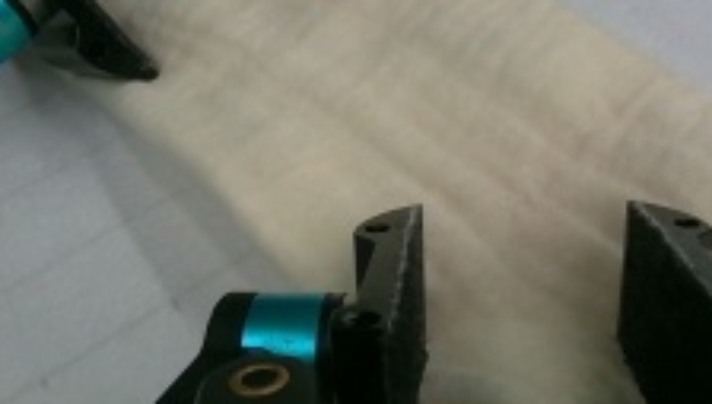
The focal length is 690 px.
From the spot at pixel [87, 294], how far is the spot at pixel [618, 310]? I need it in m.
Best guess: 0.091 metres.
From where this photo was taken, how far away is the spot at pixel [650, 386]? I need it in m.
It's about 0.081 metres away.
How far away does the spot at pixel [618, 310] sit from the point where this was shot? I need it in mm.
Depth: 94 millimetres.
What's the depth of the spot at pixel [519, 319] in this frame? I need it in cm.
9.7 centimetres.
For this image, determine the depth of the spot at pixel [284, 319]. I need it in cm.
I'd say 7.6 centimetres.
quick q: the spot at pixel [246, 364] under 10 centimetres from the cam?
Yes
